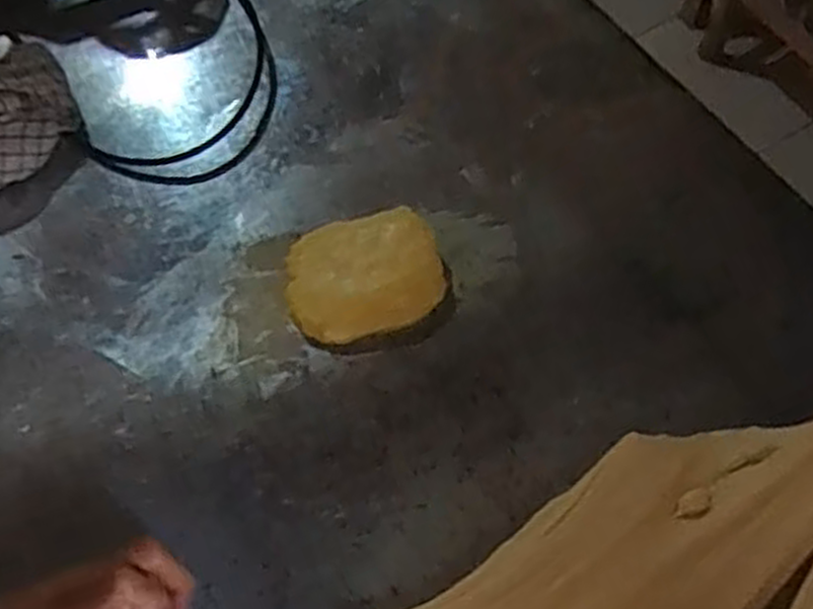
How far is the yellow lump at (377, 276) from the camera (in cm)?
54.6
